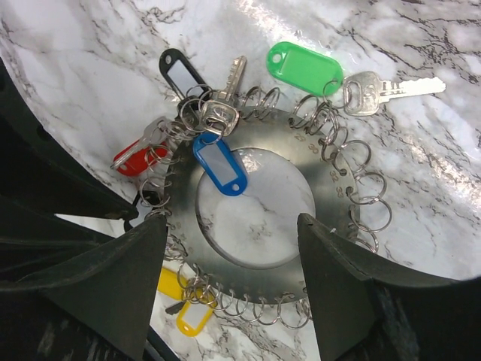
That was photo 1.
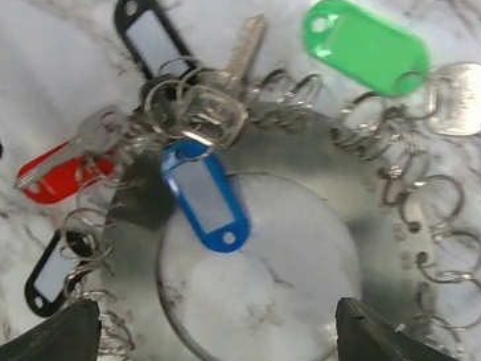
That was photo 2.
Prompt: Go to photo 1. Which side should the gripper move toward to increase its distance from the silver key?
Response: left

